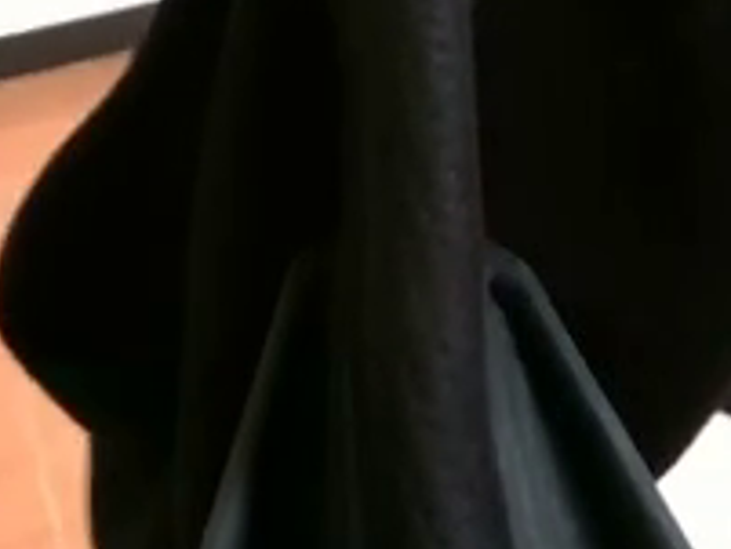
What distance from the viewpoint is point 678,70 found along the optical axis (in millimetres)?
147

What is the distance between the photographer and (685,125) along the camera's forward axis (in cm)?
15.1

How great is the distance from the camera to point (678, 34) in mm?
145

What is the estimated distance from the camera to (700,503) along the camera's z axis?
1382 millimetres
